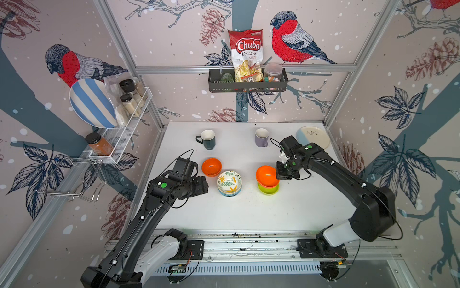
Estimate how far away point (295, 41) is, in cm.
87.6
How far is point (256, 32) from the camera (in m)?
0.83
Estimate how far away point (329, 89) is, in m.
1.11
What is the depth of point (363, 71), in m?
0.93
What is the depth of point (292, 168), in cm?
68.3
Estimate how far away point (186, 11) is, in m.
0.78
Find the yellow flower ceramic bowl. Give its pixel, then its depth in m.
(227, 181), 0.898 m
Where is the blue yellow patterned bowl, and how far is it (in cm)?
(235, 194), 84.1 cm
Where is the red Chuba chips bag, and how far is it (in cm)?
(246, 45), 80.4 cm
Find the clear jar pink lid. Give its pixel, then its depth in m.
(273, 72), 0.829 m
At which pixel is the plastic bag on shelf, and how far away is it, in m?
(113, 83), 0.723 m
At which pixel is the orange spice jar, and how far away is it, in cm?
(98, 146), 62.1 cm
